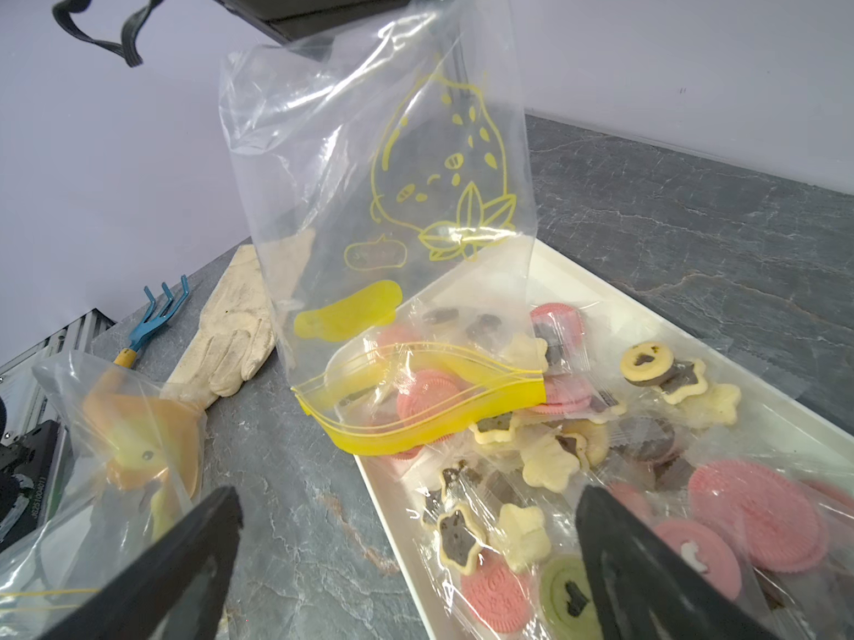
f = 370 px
**Question:** What's the sideways correction so the jaws line up with the tray at x=785, y=423 (mm)?
**Answer:** 202 mm right

**Question:** Is the ziploc bag at x=136, y=435 less than 100 mm from where the fingers end?
**Answer:** no

**Question:** I'd like the distance from the camera to the tray at x=785, y=423. Give it in mm.
**Answer:** 197 mm

